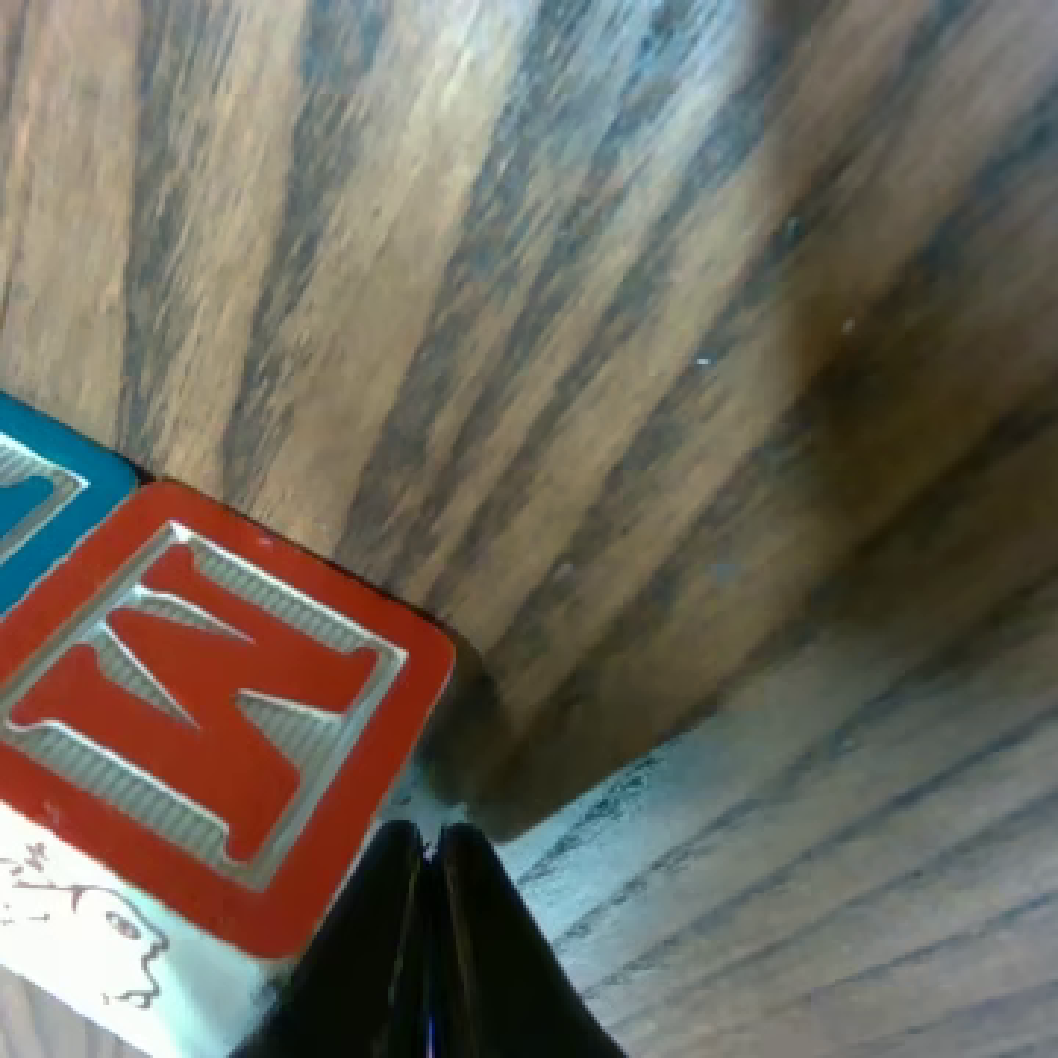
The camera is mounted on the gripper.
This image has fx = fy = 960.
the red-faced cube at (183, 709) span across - 1.2 in
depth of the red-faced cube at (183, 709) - 2.7 in
